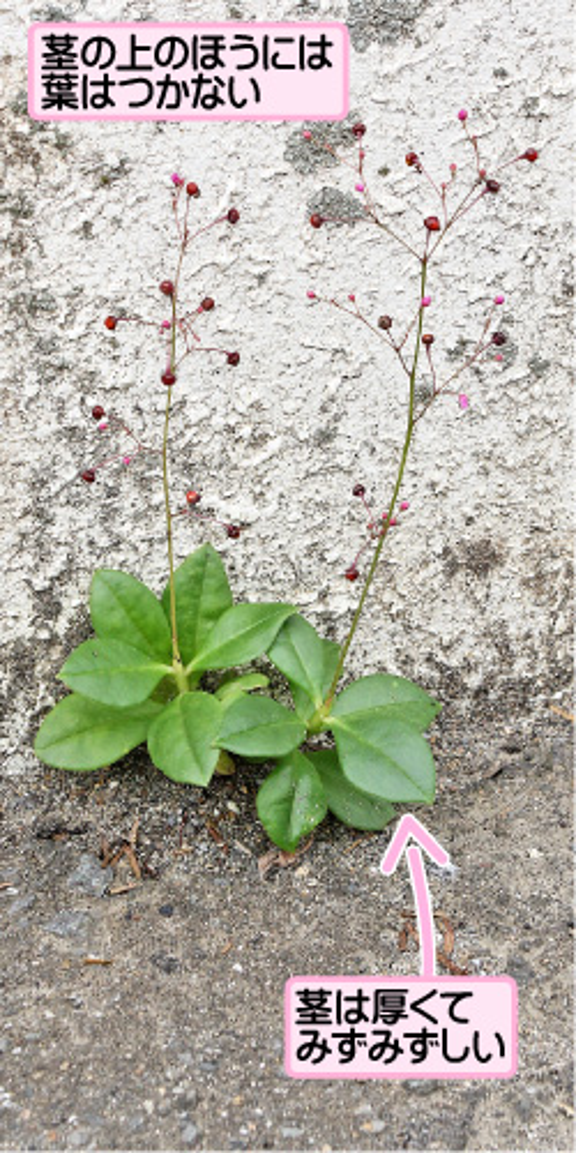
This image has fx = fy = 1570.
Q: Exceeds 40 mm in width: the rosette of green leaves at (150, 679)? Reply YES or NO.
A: YES
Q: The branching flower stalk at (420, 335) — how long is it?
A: Around 190 mm
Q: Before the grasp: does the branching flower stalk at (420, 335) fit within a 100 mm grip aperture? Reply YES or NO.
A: YES
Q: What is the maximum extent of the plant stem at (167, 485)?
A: Around 138 mm
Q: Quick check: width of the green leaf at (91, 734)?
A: Around 20 mm
